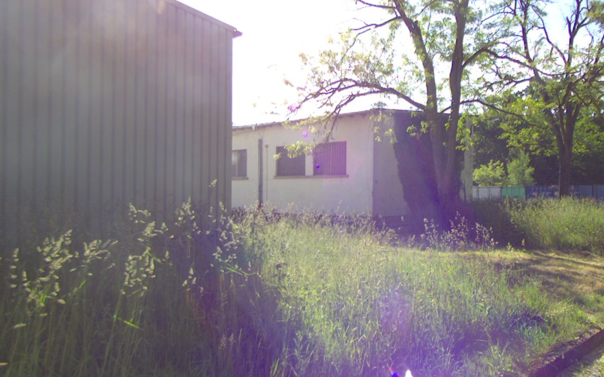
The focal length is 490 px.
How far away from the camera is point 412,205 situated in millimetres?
21192

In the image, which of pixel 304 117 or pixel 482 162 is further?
pixel 482 162

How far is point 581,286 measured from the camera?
8064 millimetres

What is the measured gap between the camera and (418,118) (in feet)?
70.7

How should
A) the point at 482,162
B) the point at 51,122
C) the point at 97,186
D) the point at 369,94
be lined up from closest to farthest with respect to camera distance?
the point at 51,122 → the point at 97,186 → the point at 369,94 → the point at 482,162

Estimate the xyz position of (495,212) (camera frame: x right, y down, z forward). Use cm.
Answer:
(610, 71, 1525)

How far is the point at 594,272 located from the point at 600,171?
80119 mm

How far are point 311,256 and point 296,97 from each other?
38.2ft

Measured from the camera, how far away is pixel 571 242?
1333 cm

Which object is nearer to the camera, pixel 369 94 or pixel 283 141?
pixel 369 94

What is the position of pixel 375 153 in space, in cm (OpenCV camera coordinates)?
(289, -132, 1913)

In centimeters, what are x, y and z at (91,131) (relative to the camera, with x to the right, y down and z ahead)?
(-310, -82, 750)

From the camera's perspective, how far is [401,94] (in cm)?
1763

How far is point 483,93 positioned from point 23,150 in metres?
15.7

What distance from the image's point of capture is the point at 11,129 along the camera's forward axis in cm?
672

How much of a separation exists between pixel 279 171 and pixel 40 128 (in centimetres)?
1590

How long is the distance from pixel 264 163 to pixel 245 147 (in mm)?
1489

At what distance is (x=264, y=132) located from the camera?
75.9 ft

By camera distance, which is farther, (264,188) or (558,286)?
(264,188)

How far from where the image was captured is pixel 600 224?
13239mm

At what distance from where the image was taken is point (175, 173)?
858cm

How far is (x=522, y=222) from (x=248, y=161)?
1323cm

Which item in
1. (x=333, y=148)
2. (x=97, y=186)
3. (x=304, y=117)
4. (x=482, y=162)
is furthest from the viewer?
(x=482, y=162)
